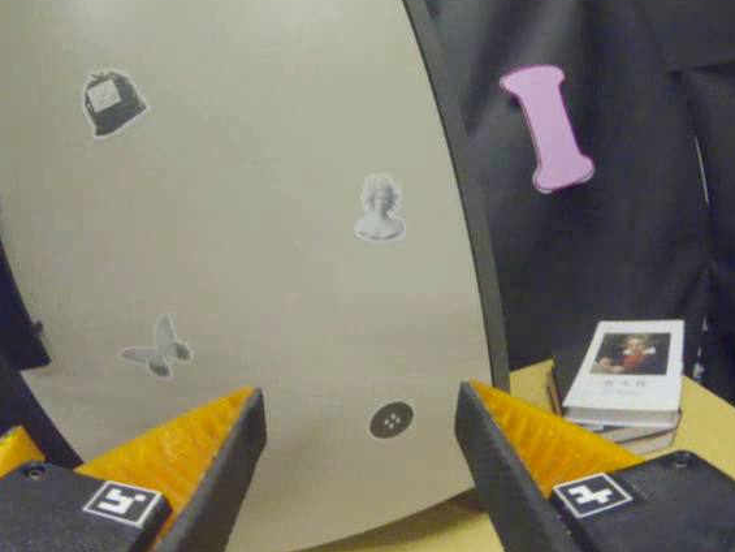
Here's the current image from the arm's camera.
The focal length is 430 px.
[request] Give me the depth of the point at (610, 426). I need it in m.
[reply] Approx. 0.367m
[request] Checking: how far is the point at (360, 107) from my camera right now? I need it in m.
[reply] Approx. 0.212m
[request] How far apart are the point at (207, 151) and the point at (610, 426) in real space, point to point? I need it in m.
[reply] Approx. 0.462m
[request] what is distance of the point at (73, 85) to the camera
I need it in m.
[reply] Approx. 0.153m
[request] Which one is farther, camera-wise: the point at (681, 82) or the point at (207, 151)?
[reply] The point at (681, 82)
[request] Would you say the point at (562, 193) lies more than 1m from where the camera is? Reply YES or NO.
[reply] NO
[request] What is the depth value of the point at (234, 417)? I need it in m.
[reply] Approx. 0.125m
